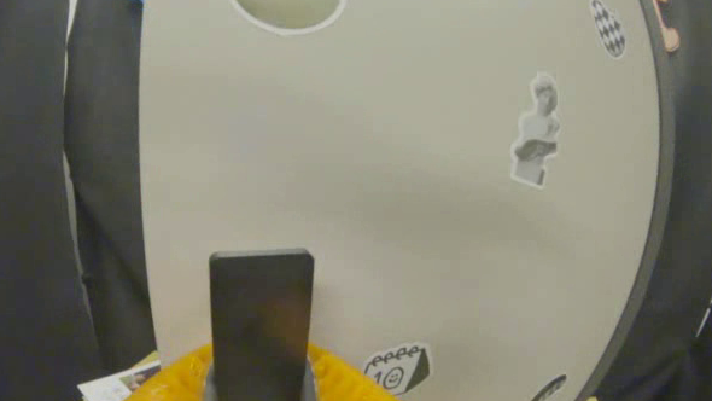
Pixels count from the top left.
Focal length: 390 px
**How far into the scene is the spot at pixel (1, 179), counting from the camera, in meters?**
Maybe 0.690 m.

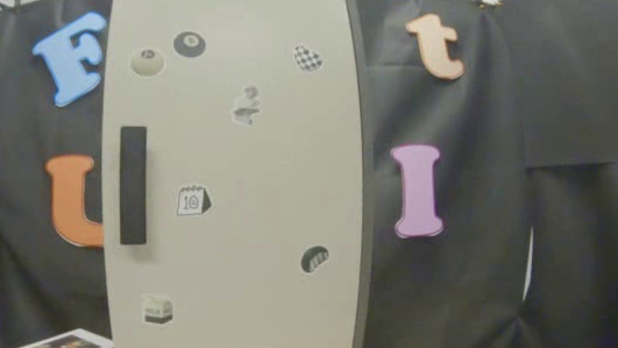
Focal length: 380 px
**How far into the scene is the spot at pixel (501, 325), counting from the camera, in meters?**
Maybe 1.040 m.

